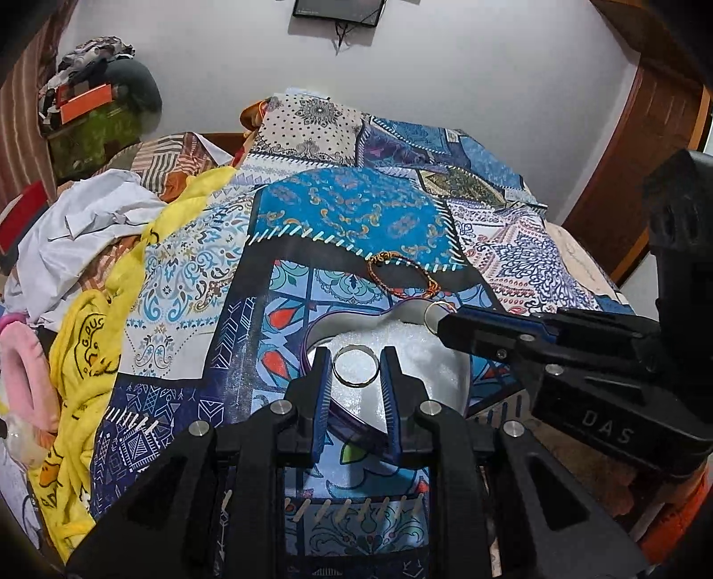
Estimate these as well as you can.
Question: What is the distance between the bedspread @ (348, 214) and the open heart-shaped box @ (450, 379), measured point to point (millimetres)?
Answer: 199 millimetres

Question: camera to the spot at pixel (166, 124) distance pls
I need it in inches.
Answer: 42.1 inches

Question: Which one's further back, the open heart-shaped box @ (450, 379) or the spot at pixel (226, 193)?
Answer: the spot at pixel (226, 193)

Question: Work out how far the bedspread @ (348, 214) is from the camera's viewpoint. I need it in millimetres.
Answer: 281 millimetres

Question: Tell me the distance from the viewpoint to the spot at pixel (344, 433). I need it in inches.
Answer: 5.3 inches

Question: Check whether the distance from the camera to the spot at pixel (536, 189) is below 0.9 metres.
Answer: nope

